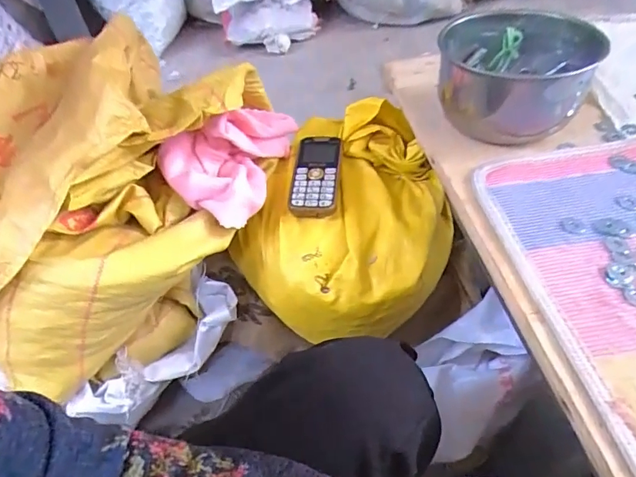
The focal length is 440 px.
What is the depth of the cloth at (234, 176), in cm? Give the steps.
Endpoints: (280, 113), (223, 227)
True size ≈ 16.0 cm
Size in pixels = √((280 - 223)² + (227 - 113)²) = 127 px
Depth = focal length × true size / size in pixels = 440 × 16.0 / 127 = 55.4 cm
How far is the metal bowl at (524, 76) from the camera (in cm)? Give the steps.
Endpoints: (439, 50), (609, 50)
True size ≈ 20.7 cm
Size in pixels = 609 - 439 = 170 px
Depth = focal length × true size / size in pixels = 440 × 20.7 / 170 = 53.6 cm
